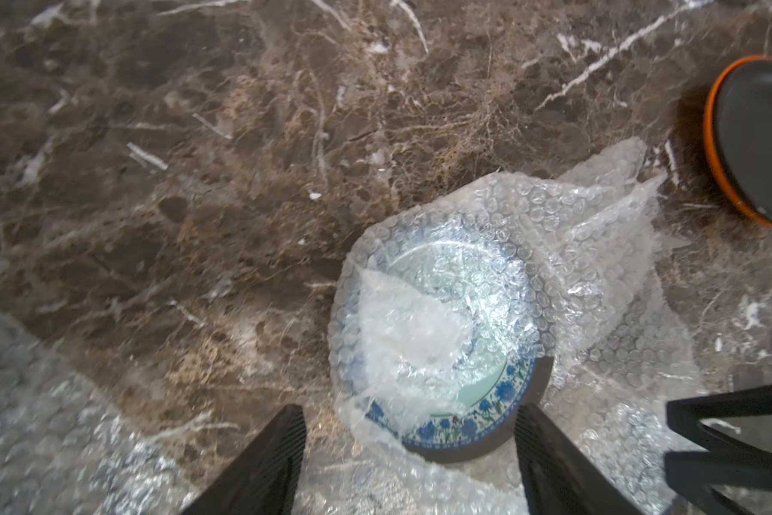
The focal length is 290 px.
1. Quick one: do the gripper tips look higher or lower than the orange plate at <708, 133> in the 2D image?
The gripper tips are lower in the 2D image.
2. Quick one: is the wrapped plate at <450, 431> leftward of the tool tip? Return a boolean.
false
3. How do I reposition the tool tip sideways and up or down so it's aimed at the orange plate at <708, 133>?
I'd say 25.8 cm right and 6.5 cm up.
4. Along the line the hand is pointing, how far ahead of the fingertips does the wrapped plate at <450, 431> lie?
Something like 6.0 cm.
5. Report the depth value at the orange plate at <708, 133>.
I'd estimate 24.7 cm.
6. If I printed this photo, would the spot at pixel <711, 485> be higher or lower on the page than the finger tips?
The spot at pixel <711, 485> is lower in the photo.
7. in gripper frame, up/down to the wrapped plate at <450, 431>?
Offset is 9.5 cm down.
